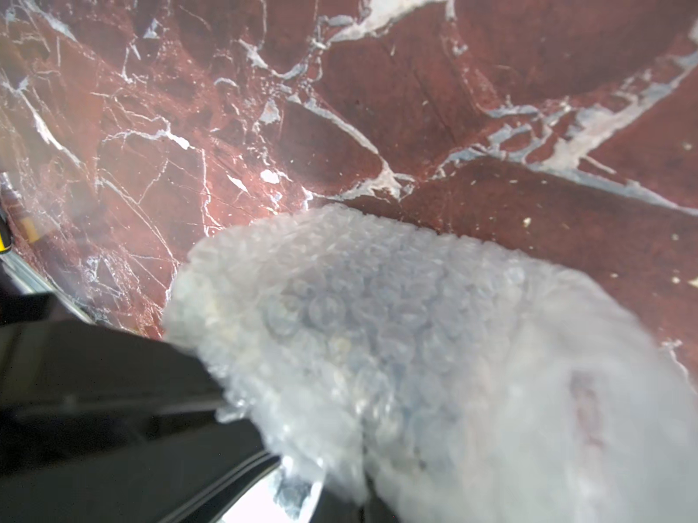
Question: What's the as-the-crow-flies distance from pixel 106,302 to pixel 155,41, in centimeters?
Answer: 31.6

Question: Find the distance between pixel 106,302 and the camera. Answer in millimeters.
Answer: 371

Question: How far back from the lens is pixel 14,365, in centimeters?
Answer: 6.2

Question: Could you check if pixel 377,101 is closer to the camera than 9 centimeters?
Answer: No.

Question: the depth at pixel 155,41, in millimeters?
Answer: 176

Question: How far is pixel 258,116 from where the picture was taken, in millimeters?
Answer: 160

